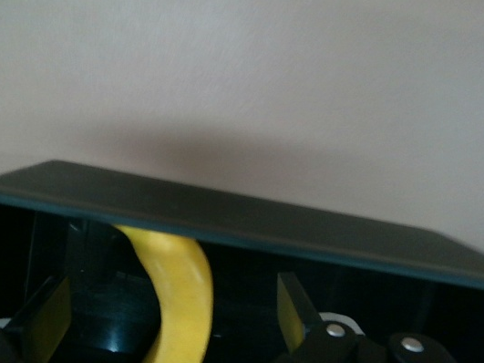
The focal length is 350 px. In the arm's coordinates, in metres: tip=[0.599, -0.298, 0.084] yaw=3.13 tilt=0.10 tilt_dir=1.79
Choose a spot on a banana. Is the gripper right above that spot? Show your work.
Banana: at (173, 260)
Spot straight below the gripper: (180, 209)
Gap right in the image ≈ -0.005 m
Gap up in the image ≈ -0.021 m
Image right, in the arm's axes = (cos(yaw), sin(yaw)) = (cos(3.13), sin(3.13)) = (-1.000, 0.012)
Image up, in the arm's axes = (-sin(yaw), cos(yaw)) = (-0.012, -1.000)
Move = gap right × image right + gap up × image up = -0.005 × (-1.000, 0.012) + (-0.021) × (-0.012, -1.000) = (0.005, 0.021) m
Target = tip + move = (0.599, -0.298) + (0.005, 0.021) = (0.604, -0.277) m
Length of the move = √(0.005² + 0.021²) = 0.022 m
Lined up (within 0.02 m)? 0.022 ≥ 0.02, so no
